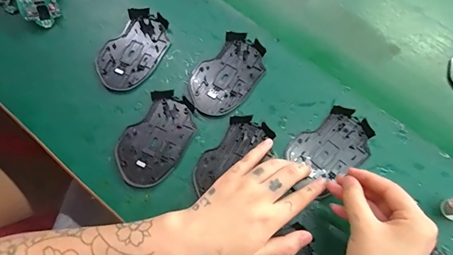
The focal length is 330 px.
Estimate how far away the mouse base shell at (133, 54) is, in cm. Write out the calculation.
Endpoints: (158, 12), (106, 88)
Actual size: about 12.0 cm
Size in pixels = sqrt((158 - 106)^2 + (88 - 12)^2) = 92 px
Distance from the camera = focal length * actual size / size in pixels = 330 * 12.0 / 92 = 43.0 cm
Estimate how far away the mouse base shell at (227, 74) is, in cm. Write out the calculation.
Endpoints: (258, 40), (196, 109)
Actual size: about 11.7 cm
Size in pixels = sqrt((258 - 196)^2 + (109 - 40)^2) = 93 px
Distance from the camera = focal length * actual size / size in pixels = 330 * 11.7 / 93 = 41.5 cm
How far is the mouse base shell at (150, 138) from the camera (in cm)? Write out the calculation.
Endpoints: (186, 98), (125, 182)
Actual size: about 12.3 cm
Size in pixels = sqrt((186 - 125)^2 + (182 - 98)^2) = 104 px
Distance from the camera = focal length * actual size / size in pixels = 330 * 12.3 / 104 = 39.0 cm
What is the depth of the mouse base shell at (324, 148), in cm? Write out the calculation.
Endpoints: (293, 188), (369, 126)
Actual size: about 11.5 cm
Size in pixels = sqrt((369 - 293)^2 + (188 - 126)^2) = 98 px
Distance from the camera = focal length * actual size / size in pixels = 330 * 11.5 / 98 = 38.7 cm
